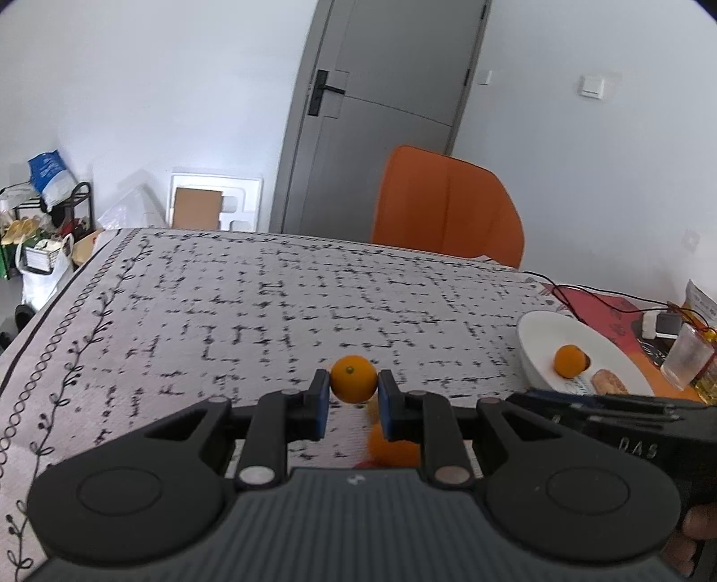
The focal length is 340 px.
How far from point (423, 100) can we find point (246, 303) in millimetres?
1619

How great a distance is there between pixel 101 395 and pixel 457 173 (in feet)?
2.85

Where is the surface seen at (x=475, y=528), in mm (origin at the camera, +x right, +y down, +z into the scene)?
(20, 39, 44)

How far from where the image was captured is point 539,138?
1.06 metres

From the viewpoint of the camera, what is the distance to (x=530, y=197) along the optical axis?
1.14 meters

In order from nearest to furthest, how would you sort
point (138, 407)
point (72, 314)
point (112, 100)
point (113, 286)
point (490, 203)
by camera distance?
point (138, 407) < point (72, 314) < point (113, 286) < point (490, 203) < point (112, 100)

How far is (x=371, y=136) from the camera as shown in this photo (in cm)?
152.0

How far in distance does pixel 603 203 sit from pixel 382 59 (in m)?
1.19

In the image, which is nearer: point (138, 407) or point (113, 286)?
point (138, 407)

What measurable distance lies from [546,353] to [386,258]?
256 millimetres

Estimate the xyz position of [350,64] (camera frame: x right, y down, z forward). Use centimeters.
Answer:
(-2.6, -110.8, 129.3)

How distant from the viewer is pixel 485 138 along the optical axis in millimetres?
1378

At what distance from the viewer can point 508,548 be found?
0.04 metres

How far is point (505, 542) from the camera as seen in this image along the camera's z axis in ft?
0.13

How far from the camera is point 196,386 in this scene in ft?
0.67

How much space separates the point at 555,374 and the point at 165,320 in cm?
39.1

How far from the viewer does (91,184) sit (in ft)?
4.06

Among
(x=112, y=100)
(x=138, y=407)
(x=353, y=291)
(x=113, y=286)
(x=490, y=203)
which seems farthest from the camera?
(x=112, y=100)

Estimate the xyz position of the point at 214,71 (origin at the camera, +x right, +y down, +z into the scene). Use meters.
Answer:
(-0.646, -1.041, 1.163)

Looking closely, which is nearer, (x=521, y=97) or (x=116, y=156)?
(x=521, y=97)

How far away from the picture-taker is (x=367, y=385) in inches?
5.40

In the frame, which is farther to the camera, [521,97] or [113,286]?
[521,97]

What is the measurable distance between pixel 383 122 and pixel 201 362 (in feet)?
5.24
